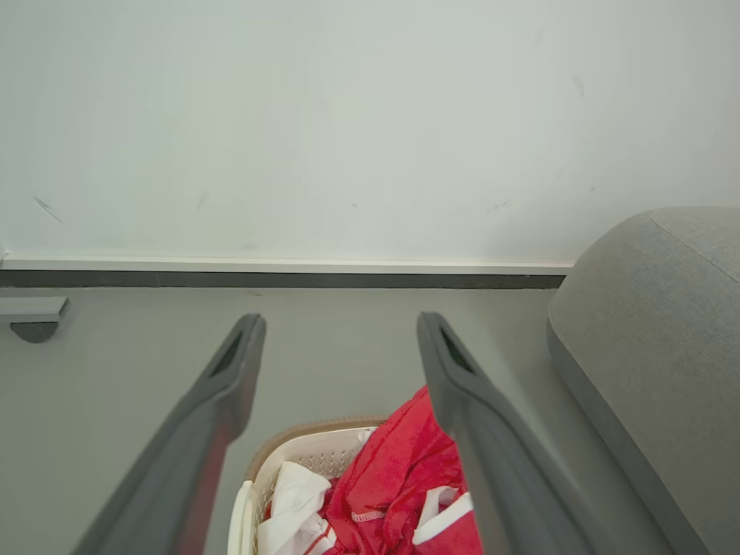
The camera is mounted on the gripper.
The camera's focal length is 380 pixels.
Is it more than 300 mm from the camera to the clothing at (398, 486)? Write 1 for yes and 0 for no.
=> 1
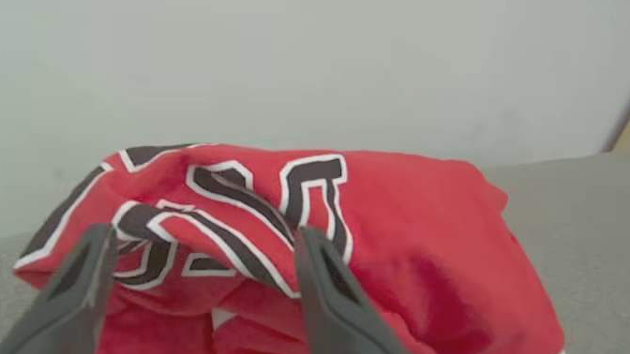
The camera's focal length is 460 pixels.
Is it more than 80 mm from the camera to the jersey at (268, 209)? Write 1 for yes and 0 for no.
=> 1
